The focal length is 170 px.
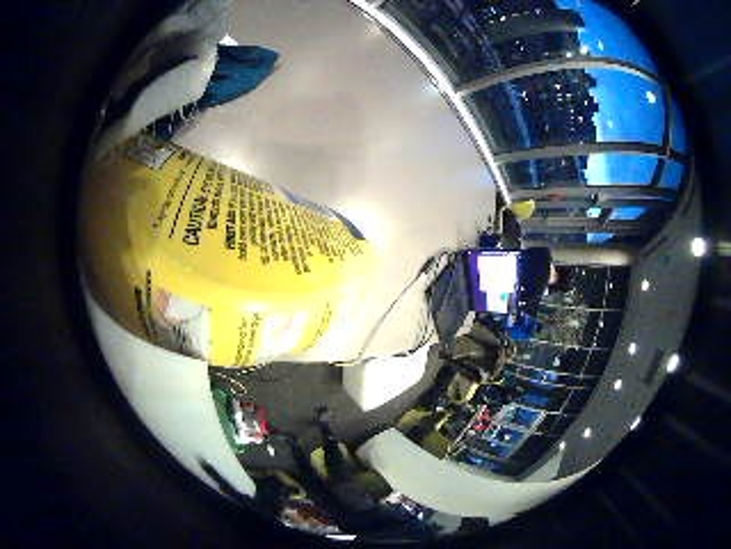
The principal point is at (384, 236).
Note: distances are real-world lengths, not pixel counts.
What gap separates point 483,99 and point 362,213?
94.59 inches

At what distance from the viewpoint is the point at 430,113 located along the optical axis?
0.57 meters

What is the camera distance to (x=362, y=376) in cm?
80.8

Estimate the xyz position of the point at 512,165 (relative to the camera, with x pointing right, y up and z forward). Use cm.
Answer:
(217.1, 111.0, 250.9)

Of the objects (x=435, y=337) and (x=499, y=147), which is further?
(x=499, y=147)

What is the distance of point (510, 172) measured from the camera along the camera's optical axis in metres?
2.63

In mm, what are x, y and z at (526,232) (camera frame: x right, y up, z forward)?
(3312, -74, 3461)

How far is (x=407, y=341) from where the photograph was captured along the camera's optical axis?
18.51 inches

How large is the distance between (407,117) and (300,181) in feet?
1.29

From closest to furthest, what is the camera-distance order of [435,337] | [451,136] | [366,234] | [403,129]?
[366,234], [403,129], [435,337], [451,136]

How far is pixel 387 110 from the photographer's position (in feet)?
1.37

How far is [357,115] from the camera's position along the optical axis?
35.4 cm

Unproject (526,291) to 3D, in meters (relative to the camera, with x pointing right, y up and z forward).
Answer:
(1.219, -0.554, 1.215)

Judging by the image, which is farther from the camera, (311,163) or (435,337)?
(435,337)

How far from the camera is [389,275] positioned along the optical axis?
0.42 m

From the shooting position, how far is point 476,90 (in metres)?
1.38

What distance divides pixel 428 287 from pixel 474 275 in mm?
284

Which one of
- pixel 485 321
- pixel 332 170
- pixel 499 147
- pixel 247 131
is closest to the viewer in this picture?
pixel 247 131

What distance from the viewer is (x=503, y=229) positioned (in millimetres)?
2016

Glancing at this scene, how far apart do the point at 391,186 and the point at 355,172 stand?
10.8cm

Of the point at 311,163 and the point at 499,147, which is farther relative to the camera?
the point at 499,147

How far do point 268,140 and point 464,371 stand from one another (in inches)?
83.51

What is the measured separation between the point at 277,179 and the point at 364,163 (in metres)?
0.19
